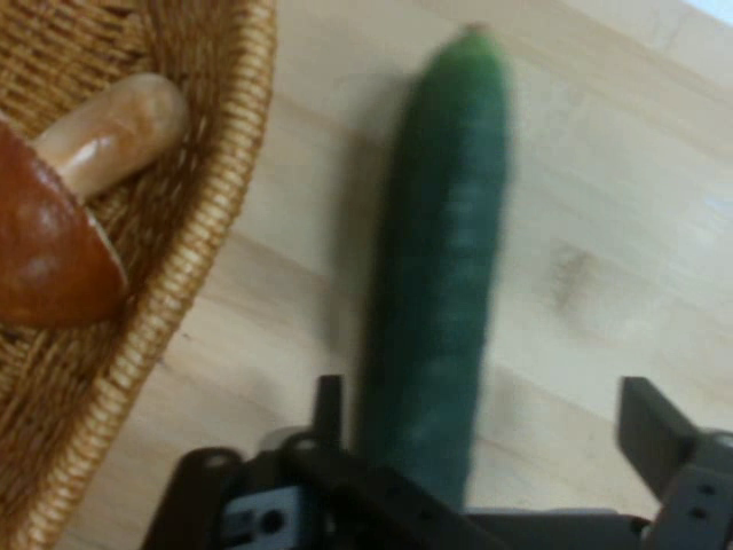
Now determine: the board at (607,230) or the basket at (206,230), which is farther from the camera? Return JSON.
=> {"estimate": "board"}
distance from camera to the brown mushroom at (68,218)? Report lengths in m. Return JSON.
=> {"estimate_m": 0.160}
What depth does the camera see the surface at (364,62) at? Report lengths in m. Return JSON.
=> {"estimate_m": 0.237}
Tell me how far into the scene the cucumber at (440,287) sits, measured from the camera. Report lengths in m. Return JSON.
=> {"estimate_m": 0.215}
